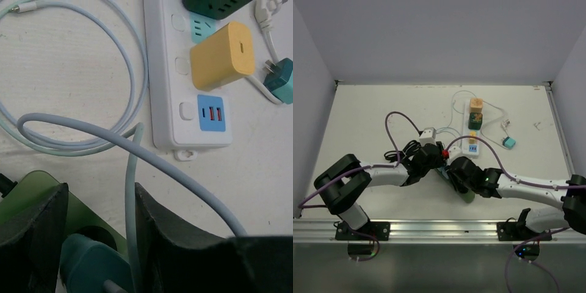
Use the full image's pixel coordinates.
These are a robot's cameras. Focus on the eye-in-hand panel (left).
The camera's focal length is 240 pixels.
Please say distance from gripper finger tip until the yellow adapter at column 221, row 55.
14.1cm

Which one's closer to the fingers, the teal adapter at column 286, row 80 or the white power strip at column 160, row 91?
The white power strip

